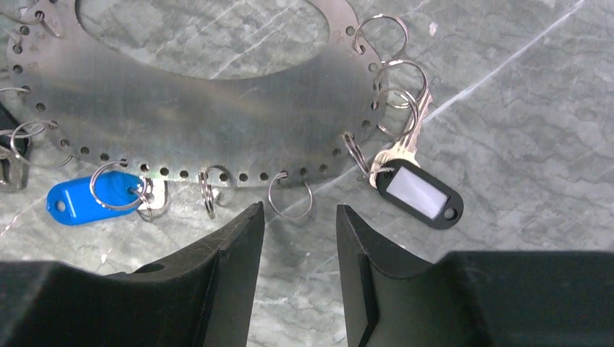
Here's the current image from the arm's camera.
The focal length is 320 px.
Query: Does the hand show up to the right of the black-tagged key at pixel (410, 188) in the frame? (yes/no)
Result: no
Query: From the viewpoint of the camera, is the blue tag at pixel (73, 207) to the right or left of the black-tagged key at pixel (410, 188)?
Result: left
